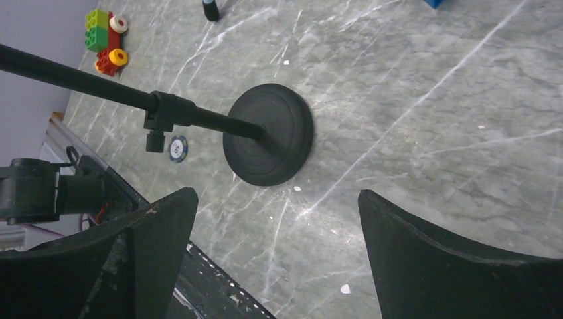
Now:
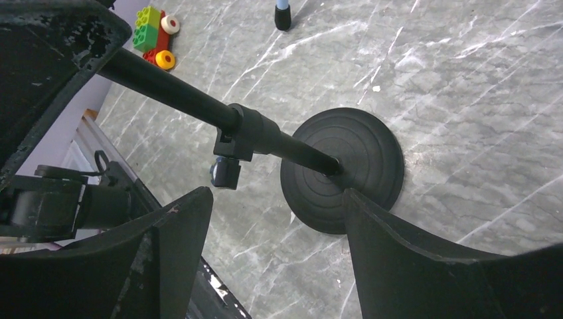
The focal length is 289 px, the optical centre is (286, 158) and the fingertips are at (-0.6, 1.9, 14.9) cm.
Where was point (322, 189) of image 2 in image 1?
[253, 151]
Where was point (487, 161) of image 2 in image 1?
[362, 108]
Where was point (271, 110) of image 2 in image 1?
[211, 91]
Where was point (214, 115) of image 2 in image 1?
[136, 100]
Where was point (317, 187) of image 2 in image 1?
[249, 150]
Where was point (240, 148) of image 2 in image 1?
[161, 122]
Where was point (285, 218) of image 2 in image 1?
[229, 177]
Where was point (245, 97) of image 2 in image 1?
[190, 82]
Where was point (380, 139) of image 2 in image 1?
[291, 105]
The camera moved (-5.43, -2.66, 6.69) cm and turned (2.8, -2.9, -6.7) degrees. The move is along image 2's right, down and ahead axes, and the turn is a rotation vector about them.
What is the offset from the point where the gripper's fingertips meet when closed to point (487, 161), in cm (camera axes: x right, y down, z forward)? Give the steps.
Same point in image 1: (362, 108)
Lens distortion: small
Corrected for the turn = (362, 108) rotated by (-2.8, 2.9, 6.7) degrees = (382, 132)
Shift in x = 382 - 487 = -105 px
Pixels from centre = 382 - 286 = 96 px
Depth = (focal length · move right - pixels from centre · move ahead) / shift = (289 · (-5.43) - 96 · 6.69) / (-105) = (-1569.27 - 642.24) / (-105) = -2211.51 / (-105) = 21.1 cm
Right of the camera ≈ 14.9 cm
Down from the camera ≈ 0.2 cm
From the fingertips = (right, down, depth) - fingertips = (14.9, 0.2, 21.1) - (-0.6, 1.9, 14.9) = (15.5, -1.7, 6.2) cm
Between the fingers? no
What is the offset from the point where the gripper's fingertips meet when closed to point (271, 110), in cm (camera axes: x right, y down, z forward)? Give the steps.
Same point in image 1: (211, 91)
Lens distortion: small
Corrected for the turn = (211, 91) rotated by (-2.8, 2.9, 6.7) degrees = (234, 99)
Shift in x = 234 - 271 = -37 px
Pixels from centre = 234 - 286 = -52 px
Depth = (focal length · move right - pixels from centre · move ahead) / shift = (289 · (-5.43) - (-52) · 6.69) / (-37) = (-1569.27 - (-347.88)) / (-37) = -1221.39 / (-37) = 33.0 cm
Right of the camera = (x - centre x) · depth / focal length = (271 - 286) · 33.0 / 289 = -1.7 cm
Down from the camera = (y - centre y) · depth / focal length = (110 - 158) · 33.0 / 289 = -5.5 cm
From the fingertips = (right, down, depth) - fingertips = (-1.7, -5.5, 33.0) - (-0.6, 1.9, 14.9) = (-1.1, -7.4, 18.1) cm
Between the fingers? no
